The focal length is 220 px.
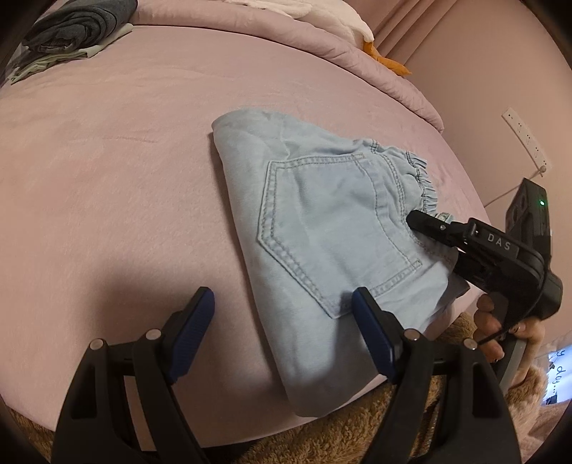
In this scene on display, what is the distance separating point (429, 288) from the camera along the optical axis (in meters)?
0.151

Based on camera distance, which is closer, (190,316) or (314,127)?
(190,316)

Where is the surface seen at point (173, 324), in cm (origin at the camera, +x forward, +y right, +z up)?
(7.5, -4.6, -3.7)

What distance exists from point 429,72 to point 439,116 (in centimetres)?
79.2

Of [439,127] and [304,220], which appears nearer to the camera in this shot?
[304,220]

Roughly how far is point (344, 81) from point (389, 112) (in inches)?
5.56

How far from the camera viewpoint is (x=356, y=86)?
45.8 cm

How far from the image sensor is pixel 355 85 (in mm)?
460

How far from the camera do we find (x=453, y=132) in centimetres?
96.8

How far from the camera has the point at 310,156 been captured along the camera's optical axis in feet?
0.502

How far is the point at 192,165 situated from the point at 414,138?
1.757 ft

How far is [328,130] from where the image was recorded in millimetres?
256

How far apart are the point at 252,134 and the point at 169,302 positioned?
12.0 centimetres

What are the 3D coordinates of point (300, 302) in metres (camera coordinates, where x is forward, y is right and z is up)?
(0.108, 0.007, -0.035)

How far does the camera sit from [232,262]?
0.415ft

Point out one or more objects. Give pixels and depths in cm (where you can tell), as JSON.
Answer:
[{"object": "rumpled quilt", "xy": [286, 32]}, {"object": "smooth pink fitted sheet", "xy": [107, 160], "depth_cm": 11.3}]

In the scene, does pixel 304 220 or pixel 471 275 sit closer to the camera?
pixel 304 220

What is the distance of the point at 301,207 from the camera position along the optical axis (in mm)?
134
